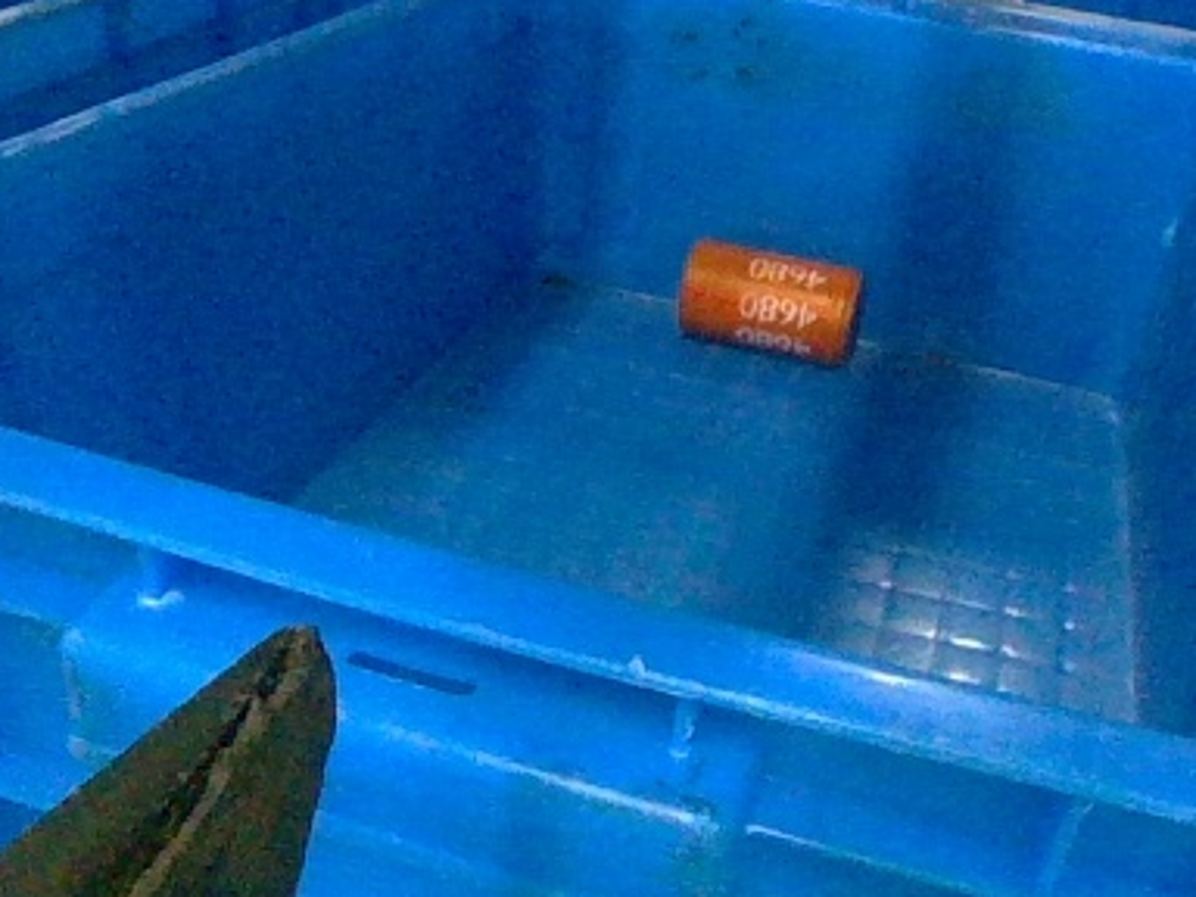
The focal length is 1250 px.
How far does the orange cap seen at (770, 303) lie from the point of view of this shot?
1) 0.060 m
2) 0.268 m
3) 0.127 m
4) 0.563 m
4)
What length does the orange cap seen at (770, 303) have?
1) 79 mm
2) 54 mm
1)
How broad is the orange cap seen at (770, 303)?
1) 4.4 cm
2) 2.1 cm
1)
